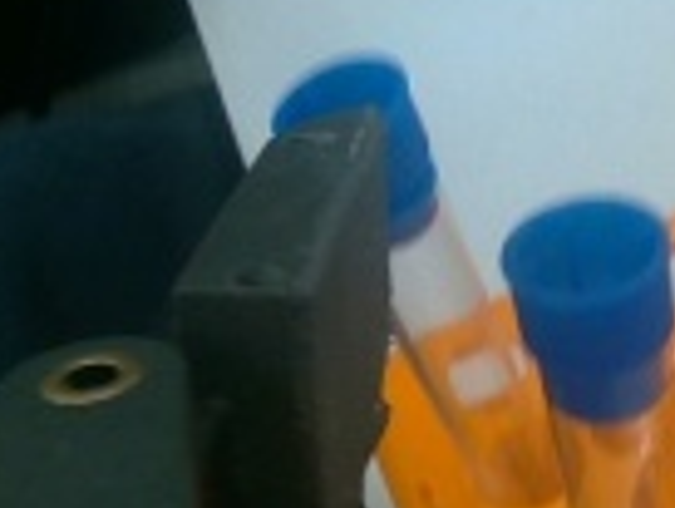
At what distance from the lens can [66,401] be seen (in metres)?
0.075

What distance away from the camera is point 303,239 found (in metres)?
0.082

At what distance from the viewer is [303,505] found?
0.269 ft

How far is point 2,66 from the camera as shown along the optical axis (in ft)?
4.915

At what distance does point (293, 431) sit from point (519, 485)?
0.334ft

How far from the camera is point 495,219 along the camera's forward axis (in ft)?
0.973

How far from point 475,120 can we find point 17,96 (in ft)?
4.259

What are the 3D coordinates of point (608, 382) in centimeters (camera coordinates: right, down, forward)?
(2.9, 1.4, 11.3)

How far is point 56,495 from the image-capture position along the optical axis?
6.7 centimetres

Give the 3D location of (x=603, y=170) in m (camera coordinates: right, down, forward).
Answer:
(0.076, -0.024, 0.296)

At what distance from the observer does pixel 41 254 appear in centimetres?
40.9

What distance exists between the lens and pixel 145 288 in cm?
39.5

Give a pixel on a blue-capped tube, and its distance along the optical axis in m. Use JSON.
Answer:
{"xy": [603, 352], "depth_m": 0.110}
